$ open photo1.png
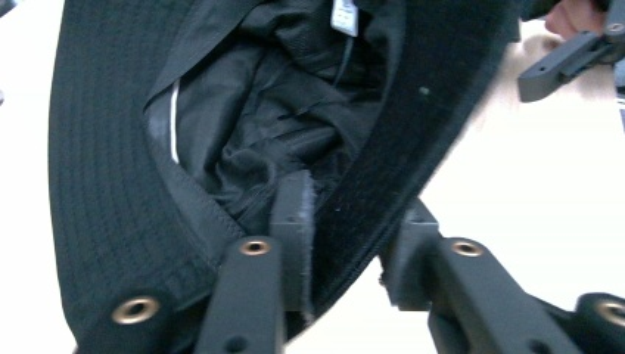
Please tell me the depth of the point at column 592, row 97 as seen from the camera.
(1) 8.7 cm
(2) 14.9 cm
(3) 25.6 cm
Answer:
(3)
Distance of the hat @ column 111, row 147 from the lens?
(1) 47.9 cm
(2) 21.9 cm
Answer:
(2)
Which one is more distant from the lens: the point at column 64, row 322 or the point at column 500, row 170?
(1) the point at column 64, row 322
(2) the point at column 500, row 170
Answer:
(2)
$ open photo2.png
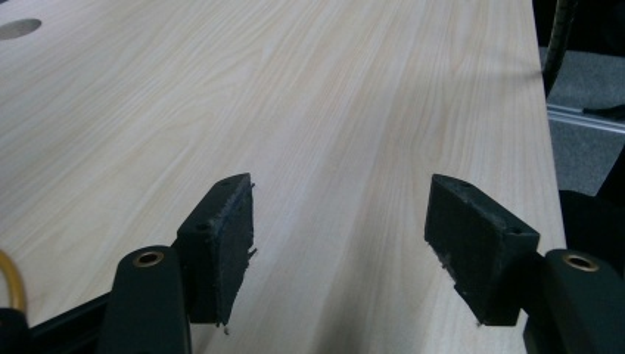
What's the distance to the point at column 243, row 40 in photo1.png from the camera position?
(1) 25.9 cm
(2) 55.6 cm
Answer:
(1)
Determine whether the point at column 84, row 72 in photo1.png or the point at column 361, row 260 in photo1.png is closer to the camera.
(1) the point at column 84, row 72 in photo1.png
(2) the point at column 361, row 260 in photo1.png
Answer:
(2)
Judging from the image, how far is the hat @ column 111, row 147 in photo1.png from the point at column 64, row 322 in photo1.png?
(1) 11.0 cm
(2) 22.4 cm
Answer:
(1)
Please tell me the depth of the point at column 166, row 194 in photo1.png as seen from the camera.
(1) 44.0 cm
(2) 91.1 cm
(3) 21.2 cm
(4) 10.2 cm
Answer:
(3)
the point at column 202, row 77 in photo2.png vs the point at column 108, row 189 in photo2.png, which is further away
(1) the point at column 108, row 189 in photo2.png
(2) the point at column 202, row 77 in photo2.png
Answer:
(2)
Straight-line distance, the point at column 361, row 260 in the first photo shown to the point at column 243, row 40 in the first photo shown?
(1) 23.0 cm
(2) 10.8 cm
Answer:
(1)
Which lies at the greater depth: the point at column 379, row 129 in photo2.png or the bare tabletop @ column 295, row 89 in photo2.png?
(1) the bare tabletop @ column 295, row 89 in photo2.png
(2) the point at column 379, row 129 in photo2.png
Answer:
(1)
